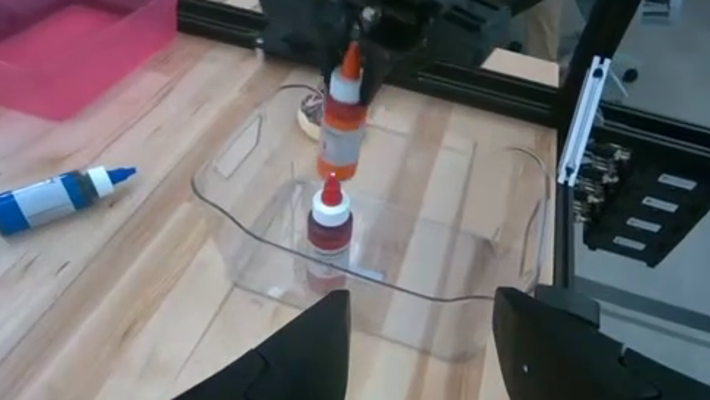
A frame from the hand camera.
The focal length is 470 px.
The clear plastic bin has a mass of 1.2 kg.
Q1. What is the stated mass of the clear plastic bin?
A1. The stated mass of the clear plastic bin is 1.2 kg.

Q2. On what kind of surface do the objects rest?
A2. A light wooden tabletop

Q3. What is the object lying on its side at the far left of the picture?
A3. A blue bottle with a pointed tip

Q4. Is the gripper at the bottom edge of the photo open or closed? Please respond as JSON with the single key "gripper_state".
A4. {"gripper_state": "open"}

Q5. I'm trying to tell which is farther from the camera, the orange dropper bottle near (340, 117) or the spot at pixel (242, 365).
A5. The orange dropper bottle near (340, 117).

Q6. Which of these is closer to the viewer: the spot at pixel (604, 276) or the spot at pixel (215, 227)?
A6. The spot at pixel (215, 227).

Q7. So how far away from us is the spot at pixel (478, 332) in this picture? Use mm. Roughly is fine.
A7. 393 mm.

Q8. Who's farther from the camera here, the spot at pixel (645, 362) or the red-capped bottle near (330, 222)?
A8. The red-capped bottle near (330, 222).

